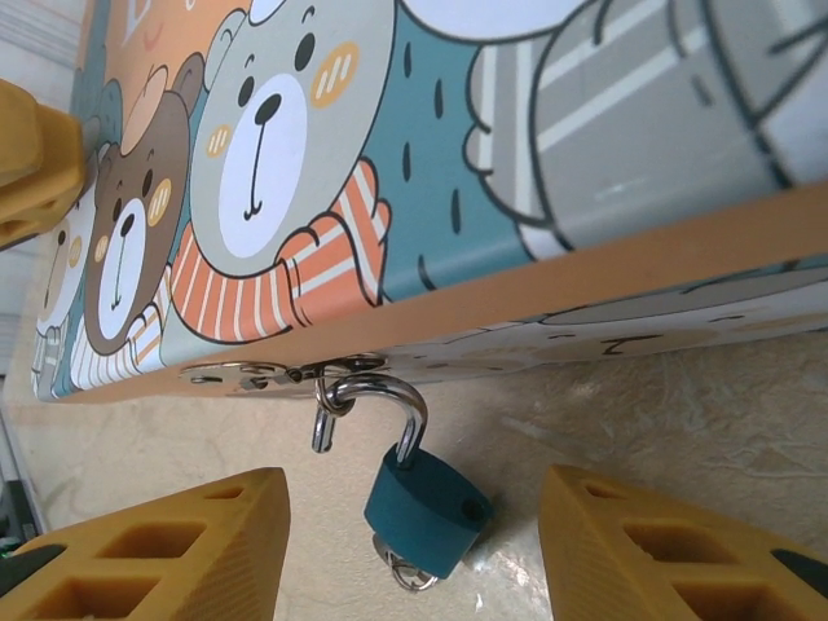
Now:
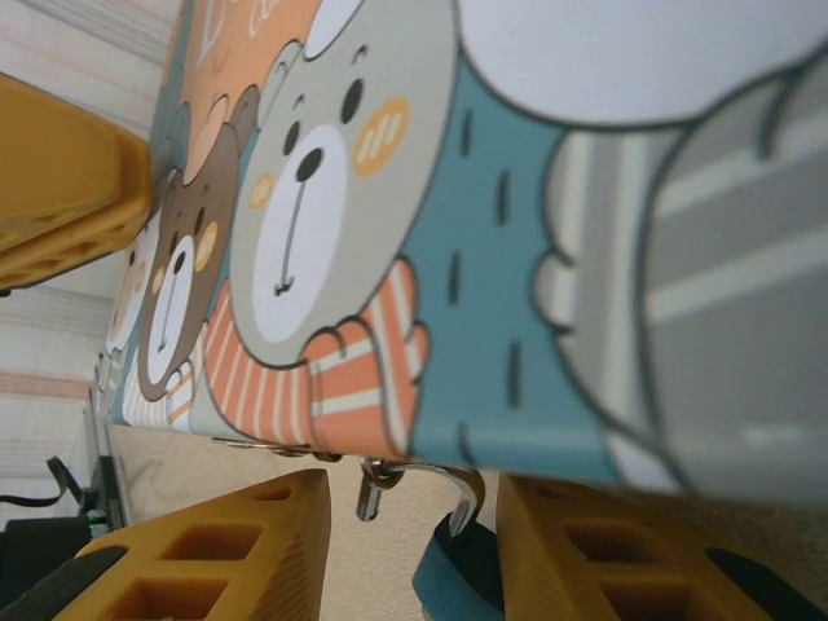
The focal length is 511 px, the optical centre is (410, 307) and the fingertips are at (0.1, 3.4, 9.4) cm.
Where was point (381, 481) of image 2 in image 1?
[335, 410]
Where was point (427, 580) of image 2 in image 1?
[378, 506]
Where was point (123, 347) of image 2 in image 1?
[62, 322]
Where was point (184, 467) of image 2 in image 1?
[112, 474]
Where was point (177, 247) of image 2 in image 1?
[123, 212]
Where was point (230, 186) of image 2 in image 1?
[181, 145]
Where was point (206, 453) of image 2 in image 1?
[138, 453]
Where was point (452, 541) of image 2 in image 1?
[399, 465]
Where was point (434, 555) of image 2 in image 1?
[383, 481]
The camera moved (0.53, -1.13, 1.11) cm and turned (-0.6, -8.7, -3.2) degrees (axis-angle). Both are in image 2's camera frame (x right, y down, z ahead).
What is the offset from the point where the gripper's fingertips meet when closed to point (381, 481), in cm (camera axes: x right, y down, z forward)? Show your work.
Match in image 1: (335, 410)
Lens distortion: small
Without the rotation = (335, 410) rotated by (0.6, 8.7, 3.2) degrees = (408, 401)
Parallax in y = 401 − 481 = -80 px
Pixels from centre = 401 − 307 = 94 px
Depth = (focal length × move down − pixels from centre × move ahead) / parallax = (511 × (-1.13) − 94 × 1.11) / (-80) = (-577.43 − 104.34) / (-80) = -681.77 / (-80) = 8.5 cm
Right of the camera = (x − centre x) × depth / focal length = (381 − 410) × 8.5 / 511 = -0.5 cm
Down from the camera = (y − centre y) × depth / focal length = (481 − 307) × 8.5 / 511 = 2.9 cm
From the fingertips = (right, down, depth) − fingertips = (-0.5, 2.9, 8.5) − (0.1, 3.4, 9.4) = (-0.6, -0.5, -0.9) cm
Is that point where the fingertips would close? yes
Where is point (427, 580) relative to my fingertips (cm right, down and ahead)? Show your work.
Match in image 1: (378, 506)
Lens distortion: small
Without the rotation = (378, 506) rotated by (0.6, 8.7, 3.2) degrees = (445, 500)
Parallax in y = 500 − 580 = -80 px
Pixels from centre = 500 − 307 = 193 px
Depth = (focal length × move down − pixels from centre × move ahead) / parallax = (511 × (-1.13) − 193 × 1.11) / (-80) = (-577.43 − 214.23) / (-80) = -791.66 / (-80) = 9.9 cm
Right of the camera = (x − centre x) × depth / focal length = (427 − 410) × 9.9 / 511 = 0.3 cm
Down from the camera = (y − centre y) × depth / focal length = (580 − 307) × 9.9 / 511 = 5.3 cm
From the fingertips = (right, down, depth) − fingertips = (0.3, 5.3, 9.9) − (0.1, 3.4, 9.4) = (0.2, 1.9, 0.5) cm
Is that point where the fingertips would close? no
